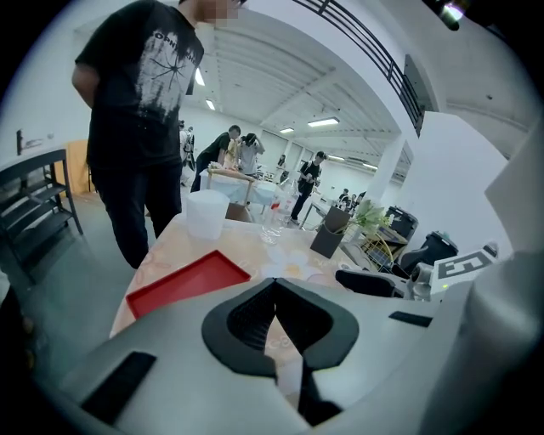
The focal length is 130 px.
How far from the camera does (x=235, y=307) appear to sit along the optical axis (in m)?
0.060

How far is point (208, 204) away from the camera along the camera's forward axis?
0.918ft

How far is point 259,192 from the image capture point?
190.2cm

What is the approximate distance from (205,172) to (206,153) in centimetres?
33.3

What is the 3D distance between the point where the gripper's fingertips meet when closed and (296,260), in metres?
0.260

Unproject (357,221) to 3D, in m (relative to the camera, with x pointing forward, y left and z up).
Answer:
(0.411, -0.304, -0.016)

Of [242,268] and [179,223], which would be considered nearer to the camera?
[242,268]

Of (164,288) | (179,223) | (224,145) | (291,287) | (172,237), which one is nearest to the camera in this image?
(291,287)

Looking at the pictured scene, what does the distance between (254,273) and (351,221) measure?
0.370m

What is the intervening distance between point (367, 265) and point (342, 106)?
3.178 m

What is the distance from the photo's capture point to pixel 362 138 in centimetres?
268.7

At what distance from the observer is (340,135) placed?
3.276 metres

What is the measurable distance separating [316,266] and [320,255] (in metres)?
0.069

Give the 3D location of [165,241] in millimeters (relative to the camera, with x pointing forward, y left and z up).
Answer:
(245, 250, -58)

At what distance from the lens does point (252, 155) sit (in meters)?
2.122

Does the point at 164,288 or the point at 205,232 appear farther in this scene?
the point at 205,232

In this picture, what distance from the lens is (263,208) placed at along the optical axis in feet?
9.096

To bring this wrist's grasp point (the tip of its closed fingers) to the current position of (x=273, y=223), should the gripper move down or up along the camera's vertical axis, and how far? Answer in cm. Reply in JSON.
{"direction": "up", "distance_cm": 3.6}

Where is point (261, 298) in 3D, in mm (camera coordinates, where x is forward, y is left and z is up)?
(81, 8, -58)

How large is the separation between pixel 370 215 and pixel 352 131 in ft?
13.181

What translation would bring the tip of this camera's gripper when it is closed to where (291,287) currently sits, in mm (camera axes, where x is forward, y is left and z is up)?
(-24, -5, 2)

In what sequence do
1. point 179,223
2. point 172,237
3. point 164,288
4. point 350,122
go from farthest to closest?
point 350,122 > point 179,223 > point 172,237 > point 164,288

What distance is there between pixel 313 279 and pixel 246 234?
0.753 ft

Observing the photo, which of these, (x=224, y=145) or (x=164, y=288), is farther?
(x=224, y=145)

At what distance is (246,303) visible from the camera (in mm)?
67

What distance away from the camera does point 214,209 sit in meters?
0.293

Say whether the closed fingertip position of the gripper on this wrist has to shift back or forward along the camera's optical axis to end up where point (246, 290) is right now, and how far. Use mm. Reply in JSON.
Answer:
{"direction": "back", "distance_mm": 29}
